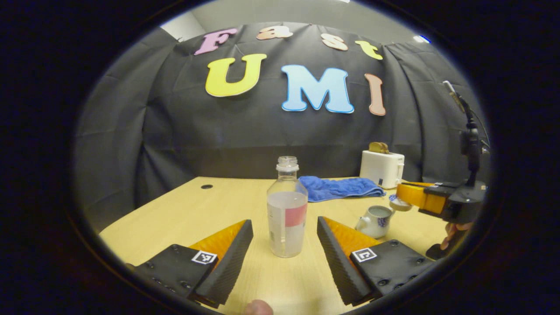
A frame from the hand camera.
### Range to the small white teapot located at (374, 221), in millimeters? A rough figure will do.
234 mm

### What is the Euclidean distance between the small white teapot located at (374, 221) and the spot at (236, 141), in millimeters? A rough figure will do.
666 mm

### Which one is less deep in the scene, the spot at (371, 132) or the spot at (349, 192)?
the spot at (349, 192)

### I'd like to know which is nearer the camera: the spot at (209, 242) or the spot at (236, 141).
the spot at (209, 242)

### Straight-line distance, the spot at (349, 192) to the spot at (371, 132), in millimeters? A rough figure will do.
449 mm

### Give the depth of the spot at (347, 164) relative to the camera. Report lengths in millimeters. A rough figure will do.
704 mm

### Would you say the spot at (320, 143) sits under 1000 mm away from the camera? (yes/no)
yes

